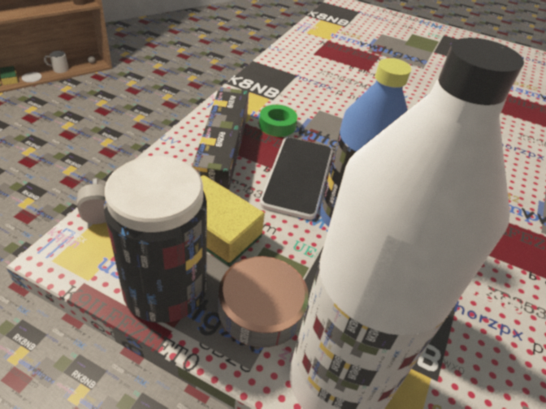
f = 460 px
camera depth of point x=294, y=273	45.2 cm.
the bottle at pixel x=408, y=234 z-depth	22.4 cm.
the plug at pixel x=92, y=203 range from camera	48.9 cm.
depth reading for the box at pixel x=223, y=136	58.7 cm.
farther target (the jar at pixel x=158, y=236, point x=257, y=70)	Point x=257, y=70.
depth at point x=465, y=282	25.3 cm.
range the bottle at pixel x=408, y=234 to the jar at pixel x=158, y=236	19.7 cm.
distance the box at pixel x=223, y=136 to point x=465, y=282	39.5 cm.
